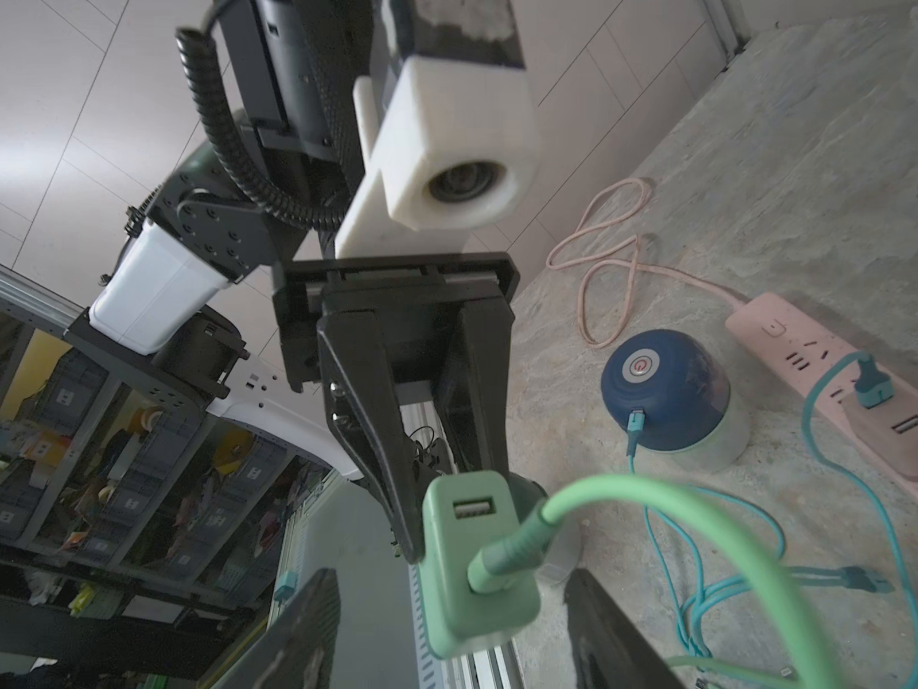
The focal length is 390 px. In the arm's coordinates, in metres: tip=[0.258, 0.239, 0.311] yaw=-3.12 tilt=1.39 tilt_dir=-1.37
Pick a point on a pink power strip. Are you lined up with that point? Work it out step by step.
Pink power strip: pixel (810, 352)
Going straight down, the gripper lands at: (466, 593)
Gap right in the image ≈ 0.137 m
Gap up in the image ≈ 0.200 m
Image right, in the arm's axes = (cos(yaw), sin(yaw)) = (cos(-3.12), sin(-3.12)) = (-1.000, -0.022)
Image up, in the arm's axes = (-sin(yaw), cos(yaw)) = (0.022, -1.000)
Move = gap right · image right + gap up · image up = 0.137 · (-1.000, -0.022) + 0.200 · (0.022, -1.000) = (-0.133, -0.203) m
Goal = tip + move = (0.258, 0.239) + (-0.133, -0.203) = (0.125, 0.036) m
Length of the move = √((-0.133)² + (-0.203)²) = 0.243 m
Lined up (within 0.02 m)? 0.243 ≥ 0.02, so no
